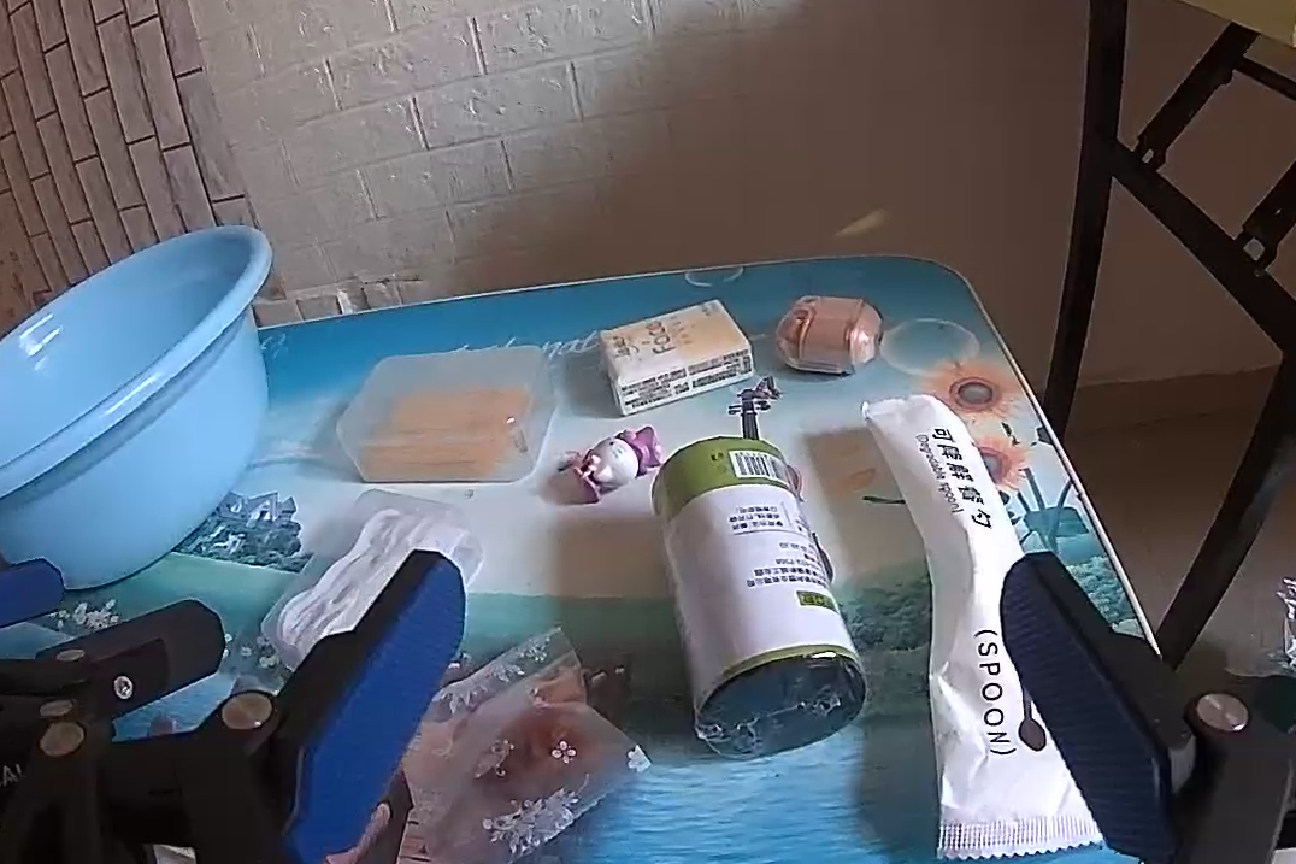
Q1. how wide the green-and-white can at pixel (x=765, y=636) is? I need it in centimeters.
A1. 4.3 centimeters

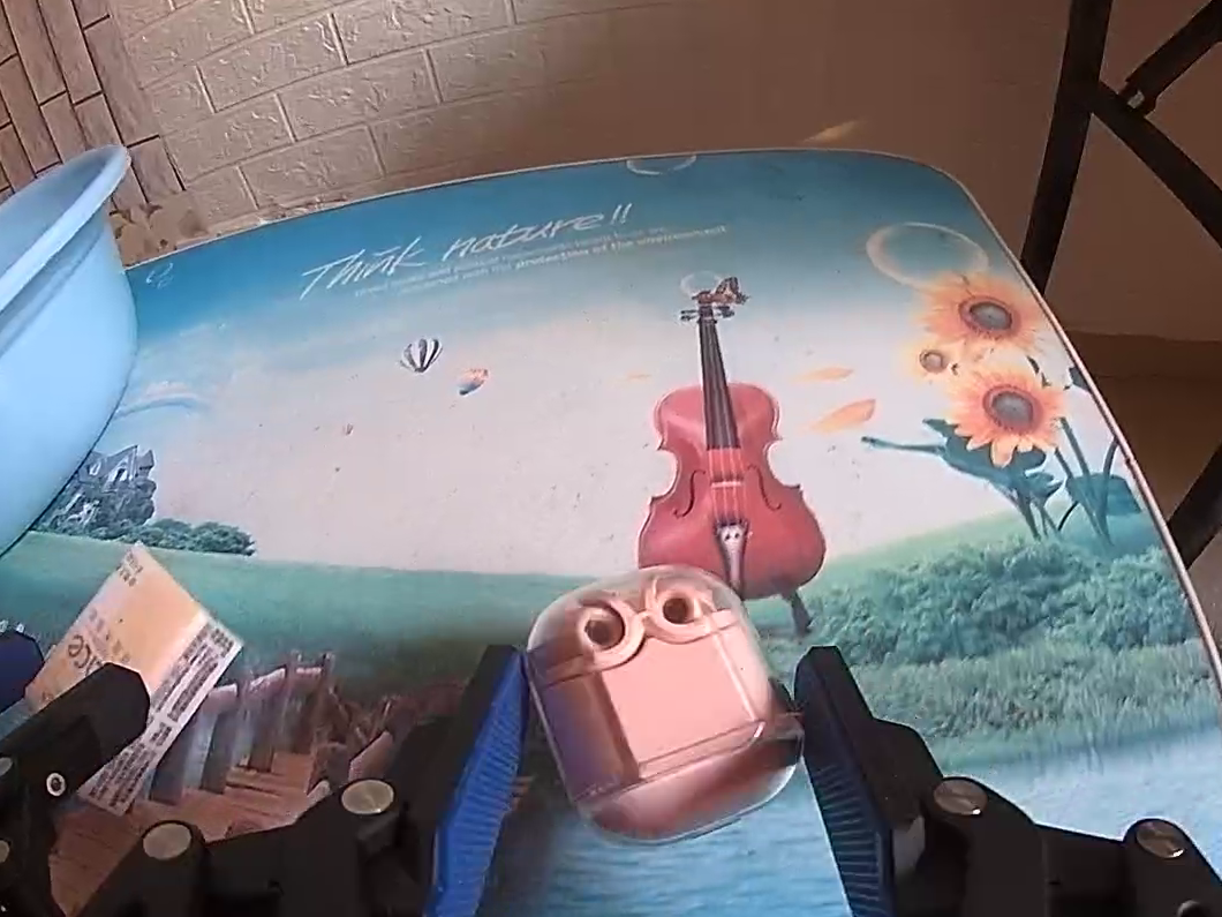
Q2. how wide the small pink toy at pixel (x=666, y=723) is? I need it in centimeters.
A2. 3.5 centimeters

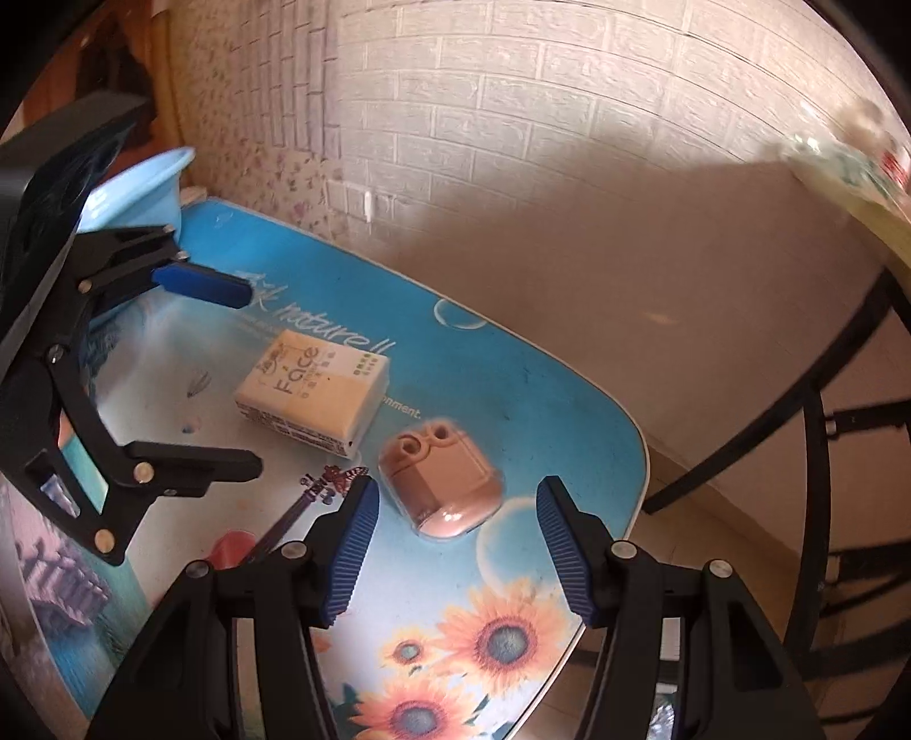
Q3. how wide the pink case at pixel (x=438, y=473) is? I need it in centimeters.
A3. 3.6 centimeters

